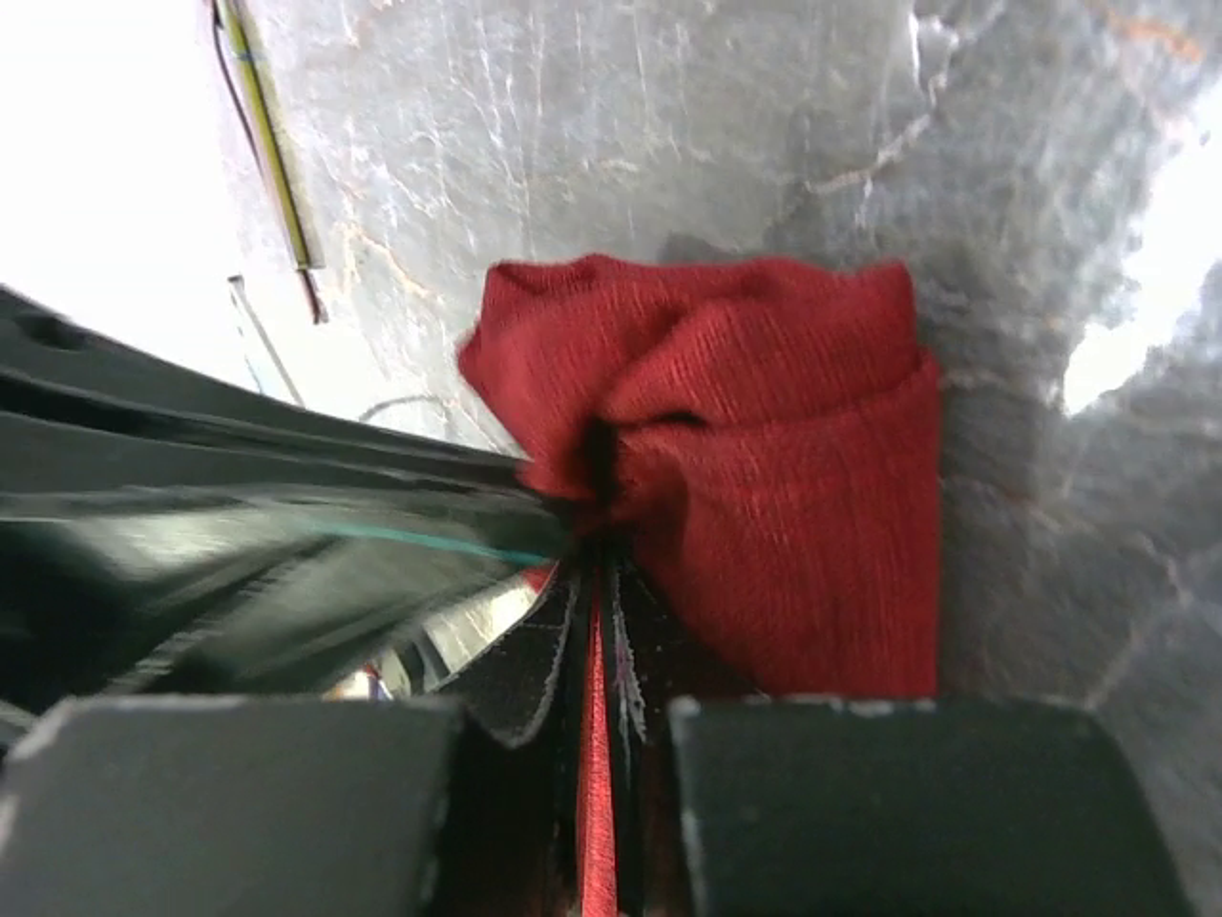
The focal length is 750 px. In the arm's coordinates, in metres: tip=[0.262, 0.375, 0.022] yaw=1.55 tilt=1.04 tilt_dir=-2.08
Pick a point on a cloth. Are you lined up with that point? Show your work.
Cloth: at (732, 411)
Going straight down, the gripper lands at: (597, 564)
Error right in the image ~ 0.048 m
Error up in the image ~ 0.051 m
Image right, in the arm's axes = (cos(yaw), sin(yaw)) = (cos(1.55), sin(1.55)) = (0.021, 1.000)
Image up, in the arm's axes = (-sin(yaw), cos(yaw)) = (-1.000, 0.021)
Move = error right * image right + error up * image up = 0.048 * (0.021, 1.000) + 0.051 * (-1.000, 0.021) = (-0.050, 0.049) m
Target = tip + move = (0.262, 0.375) + (-0.050, 0.049) = (0.212, 0.424) m
Length of the move = sqrt((-0.050)**2 + 0.049**2) = 0.070 m
Lined up (within 0.02 m)? 0.070 >= 0.02, so no
